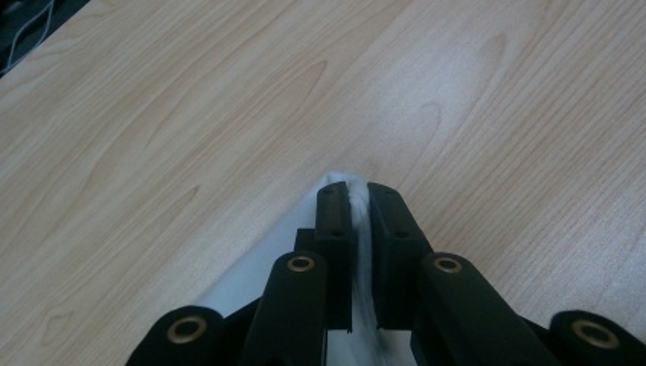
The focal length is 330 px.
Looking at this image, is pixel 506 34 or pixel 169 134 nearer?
pixel 506 34

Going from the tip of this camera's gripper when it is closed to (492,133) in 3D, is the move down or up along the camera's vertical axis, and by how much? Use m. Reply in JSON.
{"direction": "up", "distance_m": 0.031}

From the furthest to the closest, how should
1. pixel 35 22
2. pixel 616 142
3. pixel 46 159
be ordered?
pixel 35 22 > pixel 46 159 > pixel 616 142

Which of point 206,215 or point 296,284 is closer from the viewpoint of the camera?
point 296,284

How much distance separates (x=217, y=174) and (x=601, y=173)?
178mm

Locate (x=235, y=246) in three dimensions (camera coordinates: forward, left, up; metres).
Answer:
(0.163, 0.043, -0.031)

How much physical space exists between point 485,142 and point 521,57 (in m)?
0.049

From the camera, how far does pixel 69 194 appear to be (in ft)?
0.644

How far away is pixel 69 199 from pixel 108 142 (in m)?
0.040

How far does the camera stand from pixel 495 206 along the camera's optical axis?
0.467 ft

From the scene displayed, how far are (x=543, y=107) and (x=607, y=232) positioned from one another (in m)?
0.059

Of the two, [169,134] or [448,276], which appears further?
[169,134]

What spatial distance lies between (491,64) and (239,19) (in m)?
0.152

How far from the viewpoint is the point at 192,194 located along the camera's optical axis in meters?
0.177

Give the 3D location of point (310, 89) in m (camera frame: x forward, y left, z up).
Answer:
(0.182, 0.007, 0.052)

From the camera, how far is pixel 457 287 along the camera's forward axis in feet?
0.204

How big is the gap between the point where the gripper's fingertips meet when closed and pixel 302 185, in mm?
56

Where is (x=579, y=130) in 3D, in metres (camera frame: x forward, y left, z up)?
(0.145, -0.113, 0.023)

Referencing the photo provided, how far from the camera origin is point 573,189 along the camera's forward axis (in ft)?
0.452

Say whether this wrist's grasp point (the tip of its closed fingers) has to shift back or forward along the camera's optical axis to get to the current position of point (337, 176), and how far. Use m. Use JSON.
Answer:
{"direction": "forward", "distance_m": 0.048}

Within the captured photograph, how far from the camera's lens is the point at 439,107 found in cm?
16.2

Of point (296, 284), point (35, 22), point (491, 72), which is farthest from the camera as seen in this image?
point (35, 22)

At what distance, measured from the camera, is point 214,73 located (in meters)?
0.200

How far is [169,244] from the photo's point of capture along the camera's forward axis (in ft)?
0.562

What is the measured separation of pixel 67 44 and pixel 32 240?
0.144 m

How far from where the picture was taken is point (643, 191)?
13.2 centimetres

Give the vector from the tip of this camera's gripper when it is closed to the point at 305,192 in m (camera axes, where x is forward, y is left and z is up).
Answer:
(0.050, 0.018, 0.003)
